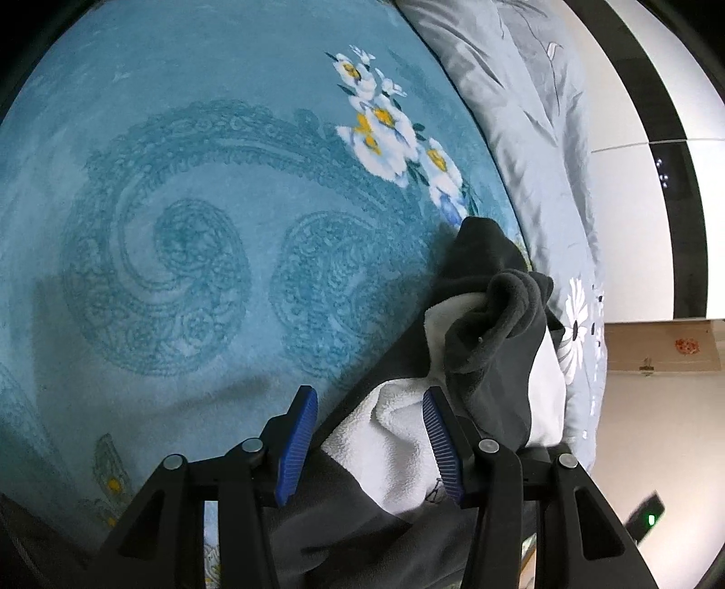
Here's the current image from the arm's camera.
**What depth would a depth sensor at the camera report for pixel <243, 333>? Give it in inches. Roughly is fine. Format: JSON**
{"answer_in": 5}

**Camera distance of pixel <302, 108>? Give it in inches. Roughly is fine. Format: JSON**
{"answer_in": 7}

**Tell me the distance from the camera to pixel <152, 294>. Give it in inches. Roughly is fine. Format: JSON**
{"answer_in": 4}

**what is distance of pixel <213, 311> to the camera
Give it in inches. Roughly is fine. Format: JSON**
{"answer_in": 5}

**What's the distance from my viewpoint to pixel <209, 505>? Give it in inches. Roughly is fine. Format: JSON**
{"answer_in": 4}

**What depth does the camera see pixel <417, 405> at? Give it in inches. Roughly is fine. Format: JSON**
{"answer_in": 7}

**What's the camera's distance to pixel <462, 94>? Give it in inches. Roughly is fine. Format: JSON**
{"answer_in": 13}

**Estimate the distance that separates pixel <209, 505> and pixel <213, 311>. Give it in inches. Roughly is fine. Format: JSON**
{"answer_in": 4}

